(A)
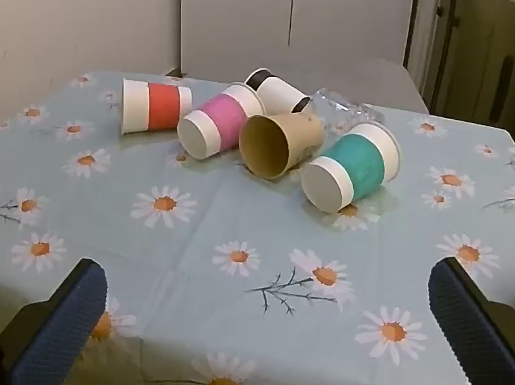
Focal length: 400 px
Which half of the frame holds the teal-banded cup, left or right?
right
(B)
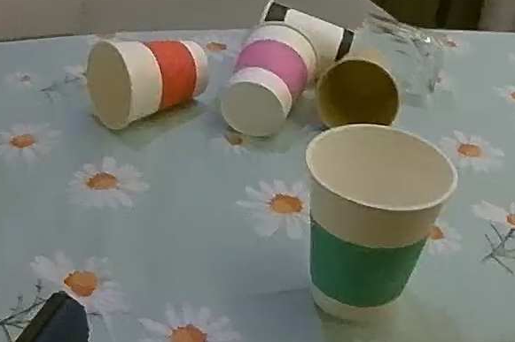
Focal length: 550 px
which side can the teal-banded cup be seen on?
right
